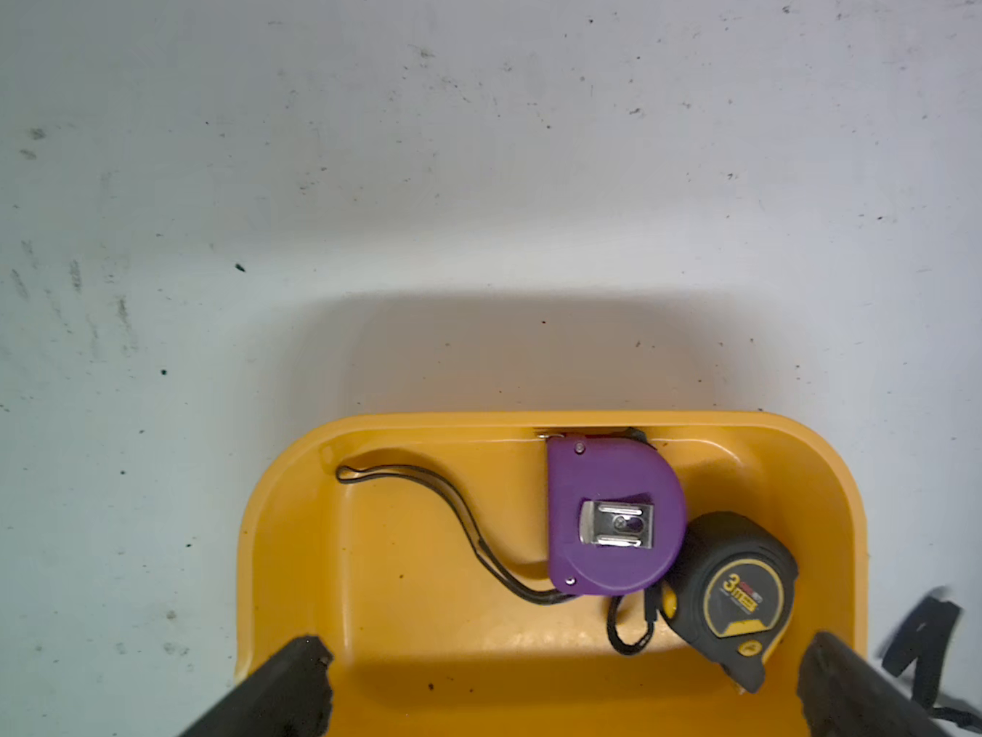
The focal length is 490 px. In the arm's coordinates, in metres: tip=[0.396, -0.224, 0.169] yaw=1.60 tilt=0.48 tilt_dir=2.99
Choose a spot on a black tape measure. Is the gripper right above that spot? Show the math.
Black tape measure: at (730, 579)
Spot straight below the gripper: (536, 487)
Error right in the image ≈ 0.086 m
Error up in the image ≈ -0.034 m
Image right, in the arm's axes = (cos(yaw), sin(yaw)) = (cos(1.60), sin(1.60)) = (-0.029, 1.000)
Image up, in the arm's axes = (-sin(yaw), cos(yaw)) = (-1.000, -0.029)
Move = error right × image right + error up × image up = 0.086 × (-0.029, 1.000) + (-0.034) × (-1.000, -0.029) = (0.032, 0.087) m
Target = tip + move = (0.396, -0.224) + (0.032, 0.087) = (0.428, -0.137) m
Length of the move = √(0.032² + 0.087²) = 0.093 m
Lined up (within 0.02 m)? 0.093 ≥ 0.02, so no
